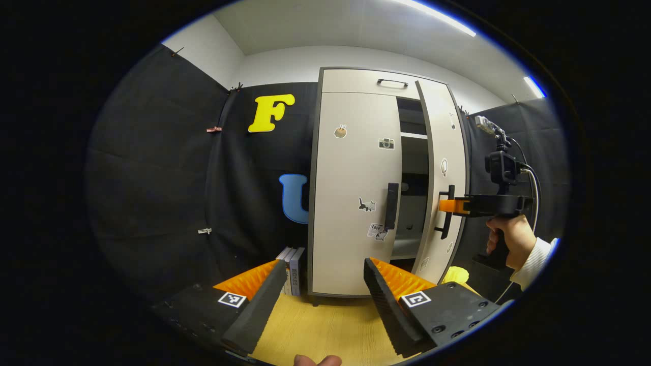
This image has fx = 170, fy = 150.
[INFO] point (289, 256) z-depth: 64.9 centimeters
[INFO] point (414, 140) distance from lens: 50.8 centimeters
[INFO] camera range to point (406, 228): 74.1 centimeters
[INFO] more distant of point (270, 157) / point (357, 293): point (270, 157)
